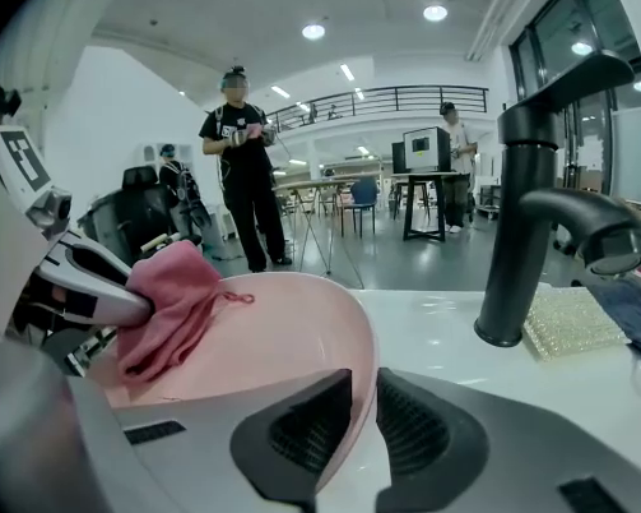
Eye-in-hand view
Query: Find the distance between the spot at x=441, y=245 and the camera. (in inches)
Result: 69.8in
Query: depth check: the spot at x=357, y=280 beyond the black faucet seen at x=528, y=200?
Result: yes
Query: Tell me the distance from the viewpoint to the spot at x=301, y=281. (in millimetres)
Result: 202mm
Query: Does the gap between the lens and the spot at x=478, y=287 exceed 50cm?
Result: yes
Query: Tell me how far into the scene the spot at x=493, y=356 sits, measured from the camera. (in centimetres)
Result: 10.0cm
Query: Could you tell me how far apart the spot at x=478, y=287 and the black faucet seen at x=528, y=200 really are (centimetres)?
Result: 130.7cm
